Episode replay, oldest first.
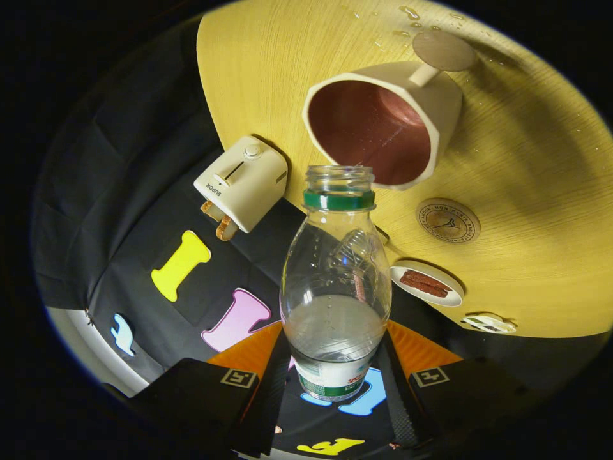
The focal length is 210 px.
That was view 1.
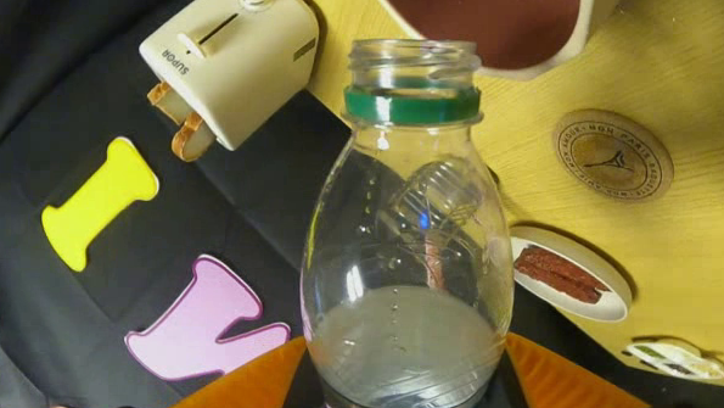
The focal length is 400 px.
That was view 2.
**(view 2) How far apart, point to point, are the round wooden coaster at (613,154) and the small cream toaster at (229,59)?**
Approximately 0.339 meters

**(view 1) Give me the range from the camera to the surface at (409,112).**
Approximately 0.138 meters

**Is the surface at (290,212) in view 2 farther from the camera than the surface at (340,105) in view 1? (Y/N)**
Y

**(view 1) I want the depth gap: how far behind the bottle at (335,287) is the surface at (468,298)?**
Approximately 0.289 meters

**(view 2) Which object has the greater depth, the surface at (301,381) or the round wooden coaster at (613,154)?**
The round wooden coaster at (613,154)

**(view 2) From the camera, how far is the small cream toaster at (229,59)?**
Approximately 0.336 meters

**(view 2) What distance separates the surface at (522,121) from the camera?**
Approximately 0.294 meters

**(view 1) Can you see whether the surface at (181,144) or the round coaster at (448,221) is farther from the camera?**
The surface at (181,144)

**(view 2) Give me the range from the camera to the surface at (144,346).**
Approximately 0.640 meters

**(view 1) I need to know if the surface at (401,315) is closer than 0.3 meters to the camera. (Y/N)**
N

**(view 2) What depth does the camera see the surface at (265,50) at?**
Approximately 0.348 meters

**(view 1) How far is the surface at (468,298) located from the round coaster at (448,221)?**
Approximately 0.324 meters

